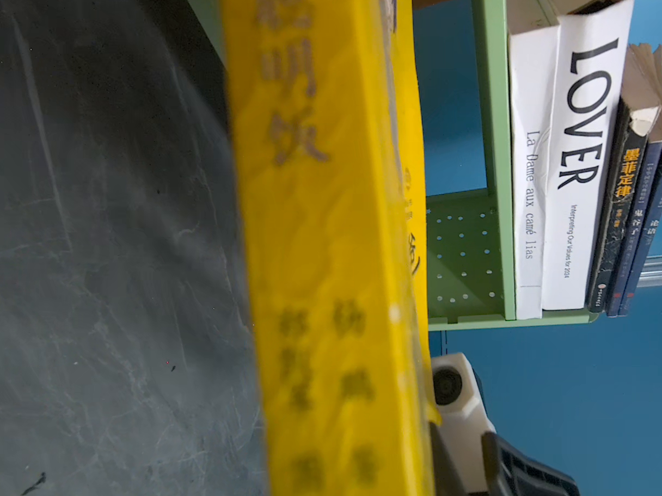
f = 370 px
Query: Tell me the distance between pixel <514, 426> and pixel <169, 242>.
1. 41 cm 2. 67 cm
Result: 2
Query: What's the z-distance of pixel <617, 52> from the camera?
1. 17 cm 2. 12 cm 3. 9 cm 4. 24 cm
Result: 1
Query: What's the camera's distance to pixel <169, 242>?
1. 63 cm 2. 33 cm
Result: 2
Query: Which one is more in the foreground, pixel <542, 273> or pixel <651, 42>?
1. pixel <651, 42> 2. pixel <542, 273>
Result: 2
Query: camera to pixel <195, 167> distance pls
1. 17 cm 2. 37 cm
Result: 2
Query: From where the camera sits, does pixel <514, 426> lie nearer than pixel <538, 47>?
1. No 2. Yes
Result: 1
